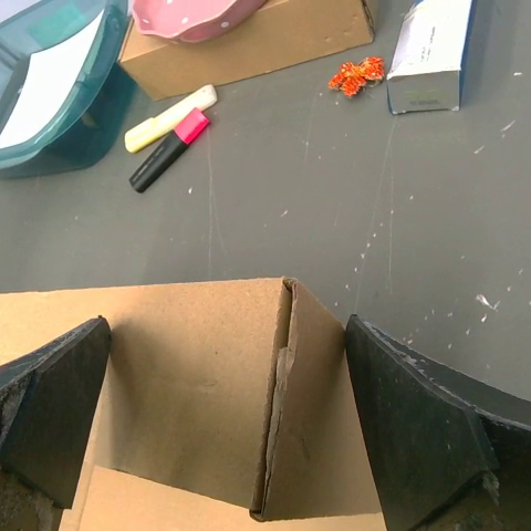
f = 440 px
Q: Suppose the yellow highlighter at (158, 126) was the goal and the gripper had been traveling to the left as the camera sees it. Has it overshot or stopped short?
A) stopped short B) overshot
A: A
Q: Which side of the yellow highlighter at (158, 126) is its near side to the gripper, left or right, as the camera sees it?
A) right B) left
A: A
